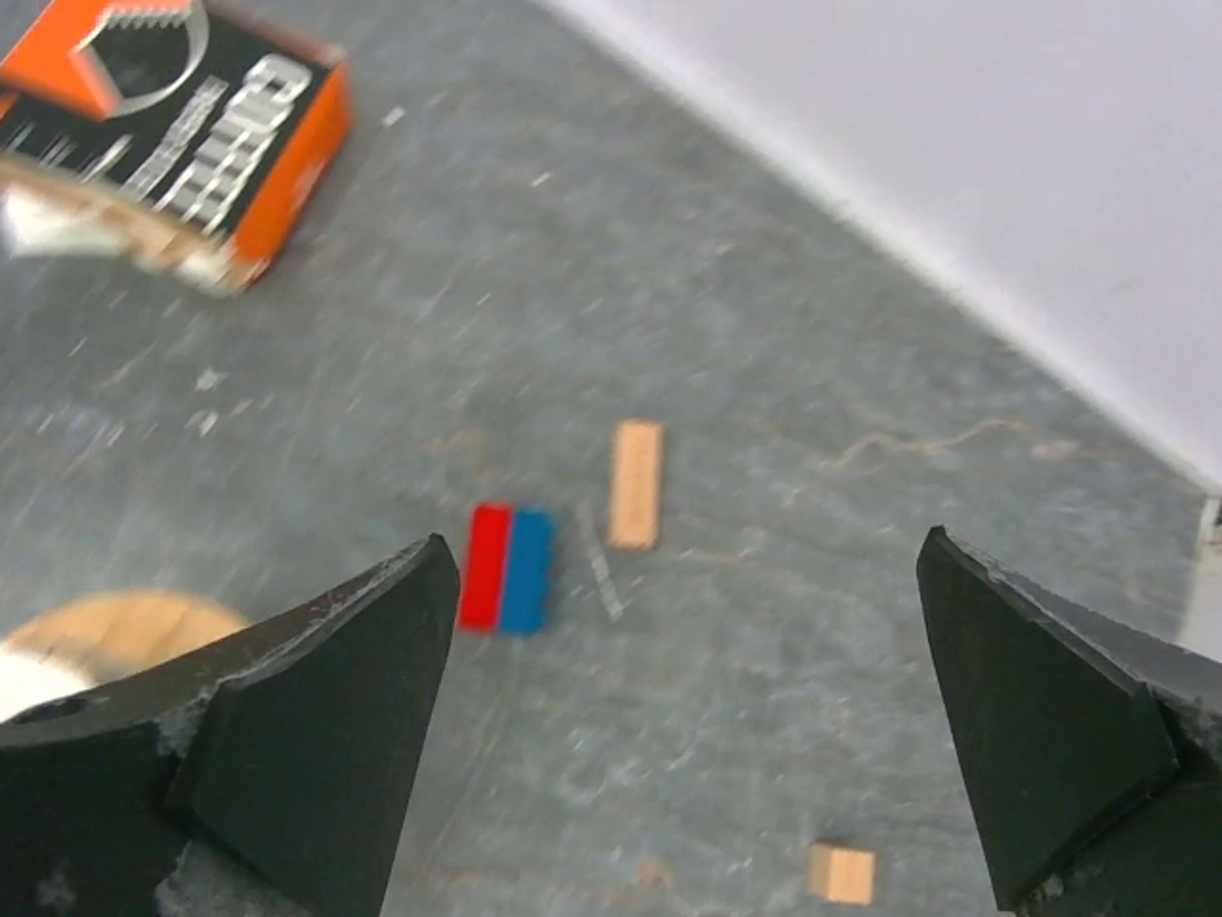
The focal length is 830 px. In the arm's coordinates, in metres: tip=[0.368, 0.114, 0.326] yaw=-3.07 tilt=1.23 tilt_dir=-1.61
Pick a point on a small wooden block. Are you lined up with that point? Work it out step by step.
Small wooden block: pixel (640, 438)
Going straight down, the gripper lands at: (515, 677)
Offset right in the picture ≈ 0.061 m
Offset up in the picture ≈ 0.137 m
Picture right, in the arm's axes = (cos(yaw), sin(yaw)) = (cos(-3.07), sin(-3.07)) = (-0.997, -0.072)
Picture up, in the arm's axes = (-sin(yaw), cos(yaw)) = (0.072, -0.997)
Move = offset right × picture right + offset up × picture up = 0.061 × (-0.997, -0.072) + 0.137 × (0.072, -0.997) = (-0.051, -0.141) m
Target = tip + move = (0.368, 0.114) + (-0.051, -0.141) = (0.317, -0.027) m
Length of the move = √((-0.051)² + (-0.141)²) = 0.150 m
Lined up (within 0.02 m)? 0.150 ≥ 0.02, so no
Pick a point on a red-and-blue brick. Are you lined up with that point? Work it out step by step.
Red-and-blue brick: pixel (510, 533)
Going straight down, the gripper lands at: (515, 677)
Offset right in the picture ≈ -0.010 m
Offset up in the picture ≈ 0.071 m
Picture right, in the arm's axes = (cos(yaw), sin(yaw)) = (cos(-3.07), sin(-3.07)) = (-0.997, -0.072)
Picture up, in the arm's axes = (-sin(yaw), cos(yaw)) = (0.072, -0.997)
Move = offset right × picture right + offset up × picture up = -0.010 × (-0.997, -0.072) + 0.071 × (0.072, -0.997) = (0.015, -0.070) m
Target = tip + move = (0.368, 0.114) + (0.015, -0.070) = (0.383, 0.044) m
Length of the move = √(0.015² + (-0.070)²) = 0.072 m
Lined up (within 0.02 m)? 0.072 ≥ 0.02, so no
